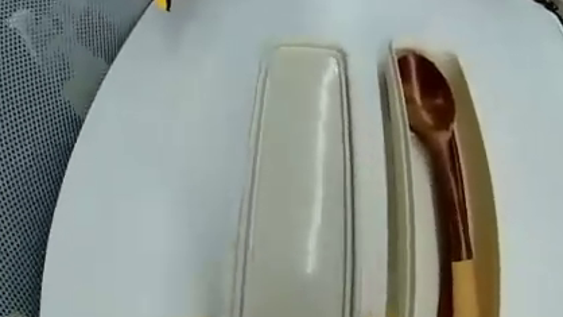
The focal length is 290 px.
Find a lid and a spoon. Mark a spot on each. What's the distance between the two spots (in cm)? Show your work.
Lid: at (292, 248), depth ≈ 13.3 cm
Spoon: at (431, 111), depth ≈ 14.2 cm
Difference in the image plane ≈ 10.9 cm
Depth difference = 14.2 - 13.3 = 0.9 cm
Total distance = sqrt(difference in the image plane^2 + depth difference^2) = sqrt(10.9^2 + 0.9^2) = 10.9 cm
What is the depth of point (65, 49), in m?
0.150
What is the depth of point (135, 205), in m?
0.143
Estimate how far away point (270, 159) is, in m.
0.149
